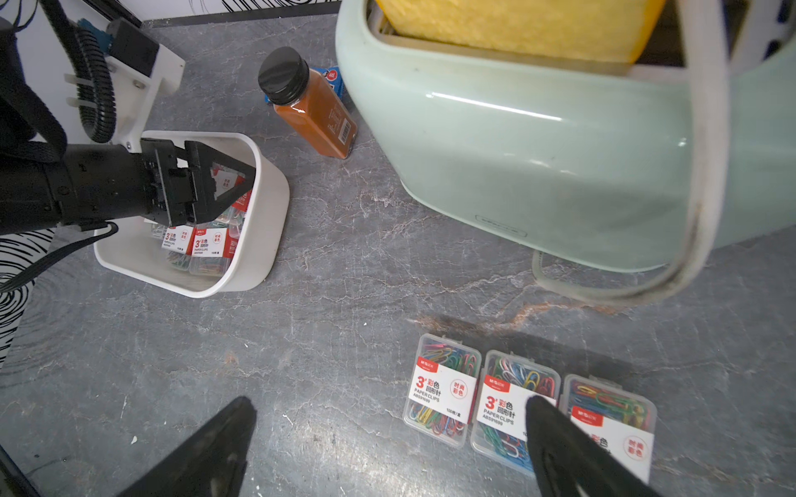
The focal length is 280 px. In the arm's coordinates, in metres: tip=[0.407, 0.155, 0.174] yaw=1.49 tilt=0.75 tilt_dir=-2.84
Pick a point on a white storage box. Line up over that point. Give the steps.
White storage box: at (128, 252)
Going straight down, the gripper lands at: (448, 353)
Error right in the image ~ -0.397 m
Error up in the image ~ 0.099 m
Image right, in the arm's axes = (cos(yaw), sin(yaw)) = (cos(1.49), sin(1.49)) = (0.081, 0.997)
Image up, in the arm's axes = (-sin(yaw), cos(yaw)) = (-0.997, 0.081)
Move = error right * image right + error up * image up = -0.397 * (0.081, 0.997) + 0.099 * (-0.997, 0.081) = (-0.131, -0.388) m
Target = tip + move = (0.407, 0.155) + (-0.131, -0.388) = (0.276, -0.233) m
Length of the move = sqrt((-0.131)**2 + (-0.388)**2) = 0.410 m
Lined up before moving (within 0.02 m)? 0.410 >= 0.02, so no
